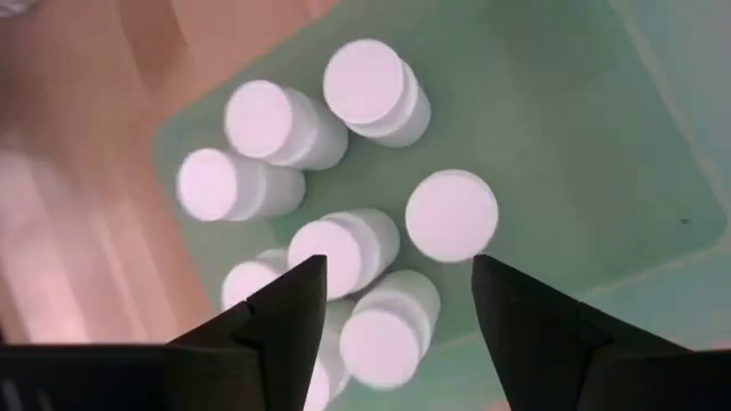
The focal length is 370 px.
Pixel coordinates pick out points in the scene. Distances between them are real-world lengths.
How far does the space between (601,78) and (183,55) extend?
26.6 centimetres

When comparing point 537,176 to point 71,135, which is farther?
point 71,135

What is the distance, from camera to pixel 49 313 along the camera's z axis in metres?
0.32

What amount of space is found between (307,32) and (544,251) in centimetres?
19.2

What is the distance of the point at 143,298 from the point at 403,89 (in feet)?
0.85

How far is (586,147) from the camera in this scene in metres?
0.19

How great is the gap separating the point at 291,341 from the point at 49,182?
14.31 inches

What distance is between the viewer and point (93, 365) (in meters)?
0.04

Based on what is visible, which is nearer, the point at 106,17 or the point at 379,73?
the point at 379,73

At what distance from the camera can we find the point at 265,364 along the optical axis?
4.8cm

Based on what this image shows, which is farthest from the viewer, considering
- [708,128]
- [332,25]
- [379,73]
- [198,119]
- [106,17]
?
[106,17]

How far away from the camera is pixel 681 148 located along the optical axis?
0.17 meters

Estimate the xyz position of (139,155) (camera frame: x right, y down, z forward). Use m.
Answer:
(-0.174, -0.041, 0.279)

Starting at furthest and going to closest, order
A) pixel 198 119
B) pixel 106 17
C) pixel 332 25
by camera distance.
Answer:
pixel 106 17
pixel 198 119
pixel 332 25

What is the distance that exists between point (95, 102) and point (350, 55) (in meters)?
0.25

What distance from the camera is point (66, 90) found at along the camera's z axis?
0.30m

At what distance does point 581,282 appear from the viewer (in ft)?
0.63

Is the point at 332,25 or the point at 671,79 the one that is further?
the point at 332,25

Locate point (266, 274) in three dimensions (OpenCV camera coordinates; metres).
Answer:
(-0.047, 0.029, 0.168)

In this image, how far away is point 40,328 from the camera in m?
0.32

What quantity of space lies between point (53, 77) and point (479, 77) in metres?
0.34

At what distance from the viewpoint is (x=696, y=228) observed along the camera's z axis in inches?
6.88

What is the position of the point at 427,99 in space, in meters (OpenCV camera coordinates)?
(0.034, -0.063, 0.211)
